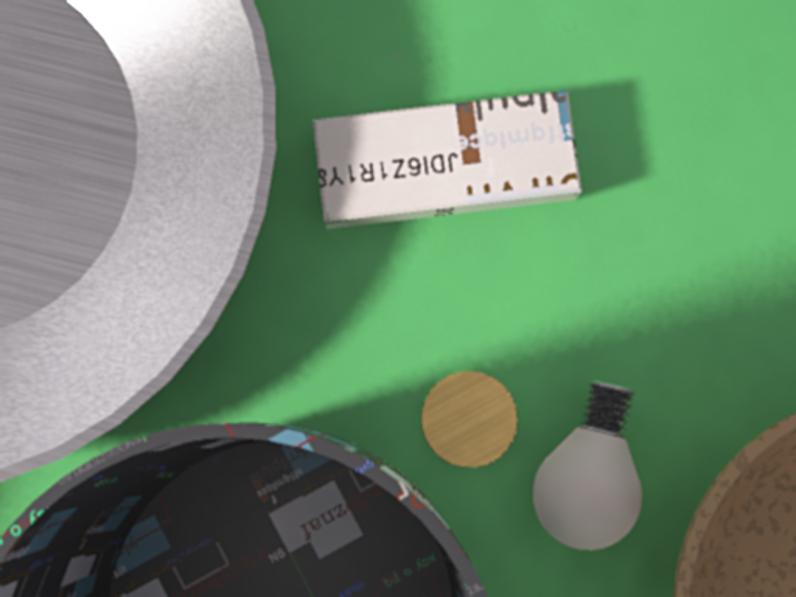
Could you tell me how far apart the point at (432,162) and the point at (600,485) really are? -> About 9 centimeters
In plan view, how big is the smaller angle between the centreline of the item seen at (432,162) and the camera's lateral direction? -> About 7°
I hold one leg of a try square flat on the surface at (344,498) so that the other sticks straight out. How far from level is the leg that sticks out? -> About 90°
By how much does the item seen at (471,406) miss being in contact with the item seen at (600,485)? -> About 1 centimeter
